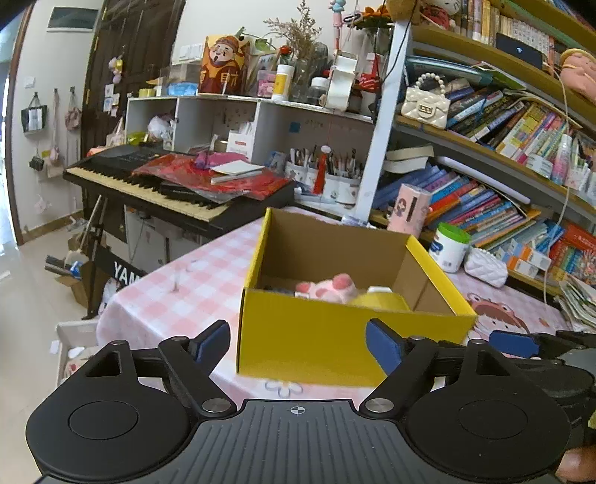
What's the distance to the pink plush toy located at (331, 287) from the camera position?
approx. 0.328 metres
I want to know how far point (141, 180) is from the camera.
approx. 0.742 metres
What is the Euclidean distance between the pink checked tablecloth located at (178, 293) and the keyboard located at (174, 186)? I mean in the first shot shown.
approx. 0.383 metres
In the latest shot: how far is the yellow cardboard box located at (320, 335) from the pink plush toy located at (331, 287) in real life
approx. 0.092 metres
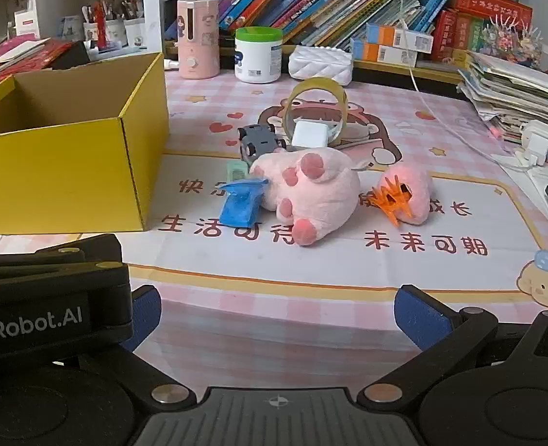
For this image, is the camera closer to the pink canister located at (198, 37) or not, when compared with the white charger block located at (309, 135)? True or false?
false
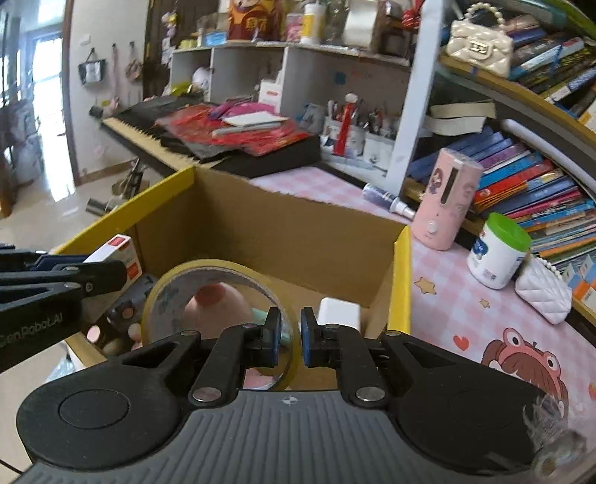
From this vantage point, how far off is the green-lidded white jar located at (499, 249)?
approx. 0.338 metres
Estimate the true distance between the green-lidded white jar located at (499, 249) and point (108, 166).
approx. 2.735 metres
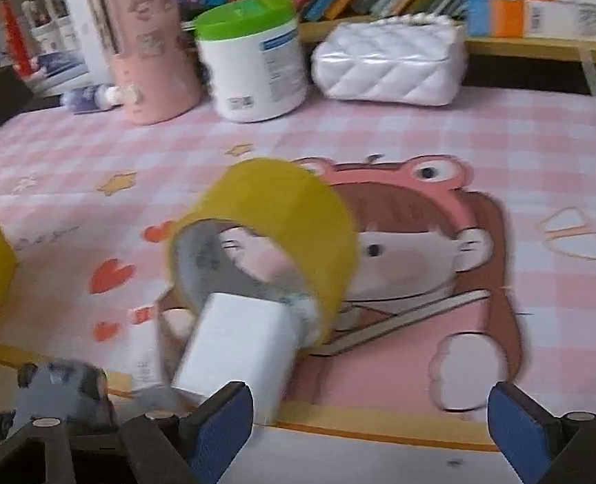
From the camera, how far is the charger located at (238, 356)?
approx. 0.219 metres
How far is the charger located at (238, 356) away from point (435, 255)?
approx. 0.131 metres
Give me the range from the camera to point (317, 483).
approx. 0.197 metres
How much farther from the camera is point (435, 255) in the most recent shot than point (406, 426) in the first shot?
0.236 metres
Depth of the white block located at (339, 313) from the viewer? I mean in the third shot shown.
approx. 0.267 metres
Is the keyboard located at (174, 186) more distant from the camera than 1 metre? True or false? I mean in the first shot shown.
false
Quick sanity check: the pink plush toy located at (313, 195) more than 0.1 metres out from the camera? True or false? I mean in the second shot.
true
